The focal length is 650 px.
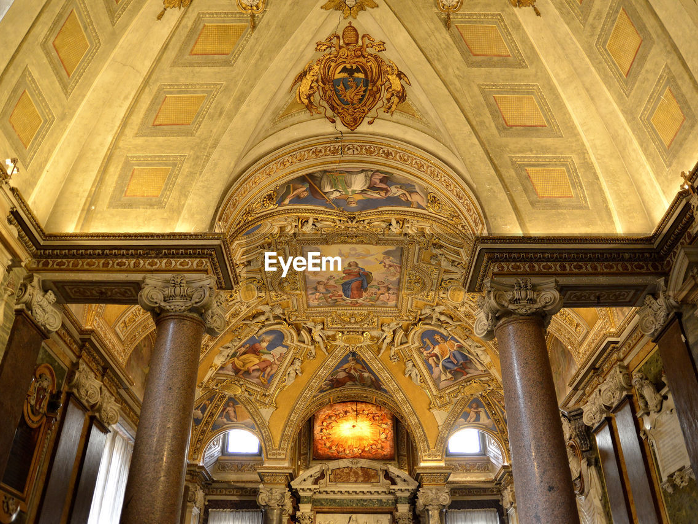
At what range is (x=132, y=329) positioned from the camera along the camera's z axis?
13815 millimetres

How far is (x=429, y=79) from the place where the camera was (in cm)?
1030

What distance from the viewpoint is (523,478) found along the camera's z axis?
7555 millimetres

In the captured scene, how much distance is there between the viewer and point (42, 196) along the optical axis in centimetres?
942

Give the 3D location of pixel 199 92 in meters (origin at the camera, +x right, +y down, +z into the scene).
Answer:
(-2.34, -2.66, 10.30)

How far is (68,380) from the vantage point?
11.3 m

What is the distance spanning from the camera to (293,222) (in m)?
13.8

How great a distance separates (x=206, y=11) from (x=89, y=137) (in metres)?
2.60

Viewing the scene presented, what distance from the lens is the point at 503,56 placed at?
10.2 meters

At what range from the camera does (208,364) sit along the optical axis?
1825cm

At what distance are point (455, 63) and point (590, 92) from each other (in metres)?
2.12

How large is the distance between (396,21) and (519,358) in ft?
17.8

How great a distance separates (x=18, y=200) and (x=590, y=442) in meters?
11.1

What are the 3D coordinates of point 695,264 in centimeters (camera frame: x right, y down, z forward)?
(446, 4, 831)

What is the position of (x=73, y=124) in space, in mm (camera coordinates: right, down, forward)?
(-4085, -2039, 9788)

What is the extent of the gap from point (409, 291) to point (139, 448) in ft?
34.0

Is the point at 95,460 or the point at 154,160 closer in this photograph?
the point at 154,160

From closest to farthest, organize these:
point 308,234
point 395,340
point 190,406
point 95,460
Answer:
point 190,406, point 95,460, point 308,234, point 395,340

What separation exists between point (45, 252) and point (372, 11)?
5.98 metres

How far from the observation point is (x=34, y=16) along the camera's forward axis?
813 centimetres

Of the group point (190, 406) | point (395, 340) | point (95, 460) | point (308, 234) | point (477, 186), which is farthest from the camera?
point (395, 340)

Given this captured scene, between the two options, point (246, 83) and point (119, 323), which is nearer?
point (246, 83)

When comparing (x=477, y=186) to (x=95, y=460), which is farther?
(x=95, y=460)
